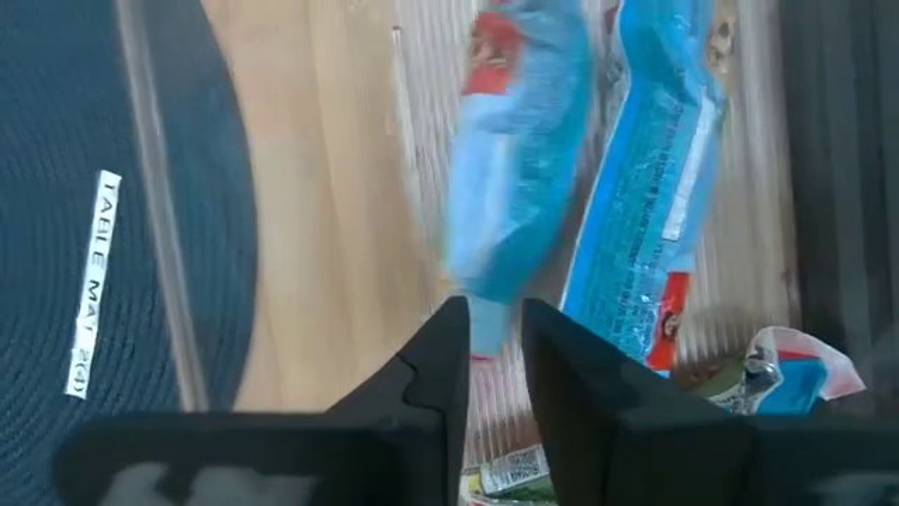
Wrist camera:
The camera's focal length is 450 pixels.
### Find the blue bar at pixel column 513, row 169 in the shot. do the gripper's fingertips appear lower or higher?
lower

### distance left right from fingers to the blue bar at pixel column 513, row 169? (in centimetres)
0.8 centimeters to the right

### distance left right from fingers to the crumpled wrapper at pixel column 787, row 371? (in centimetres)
8.5 centimeters to the right

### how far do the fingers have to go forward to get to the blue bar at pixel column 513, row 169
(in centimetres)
3.6 centimeters

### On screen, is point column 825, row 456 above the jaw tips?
no

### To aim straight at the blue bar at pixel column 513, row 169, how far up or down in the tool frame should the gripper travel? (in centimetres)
3.2 centimeters up

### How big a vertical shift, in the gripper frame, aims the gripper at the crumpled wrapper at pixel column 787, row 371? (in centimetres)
2.1 centimeters down

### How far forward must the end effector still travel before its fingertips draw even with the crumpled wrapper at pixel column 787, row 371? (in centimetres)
1.1 centimeters

